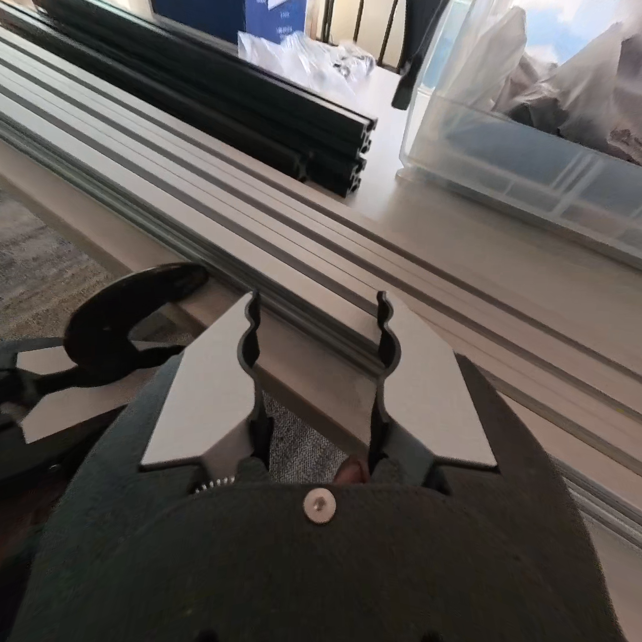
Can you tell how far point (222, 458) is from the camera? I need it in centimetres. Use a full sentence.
The z-distance from the camera to point (222, 458) is 6.5 cm.
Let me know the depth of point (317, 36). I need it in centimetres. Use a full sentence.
Point (317, 36) has a depth from the camera of 343.7 cm.
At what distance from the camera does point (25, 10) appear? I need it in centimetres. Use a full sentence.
The depth of point (25, 10) is 34.9 cm.
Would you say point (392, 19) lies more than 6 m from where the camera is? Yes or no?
No.
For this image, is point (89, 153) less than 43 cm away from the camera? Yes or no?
Yes.
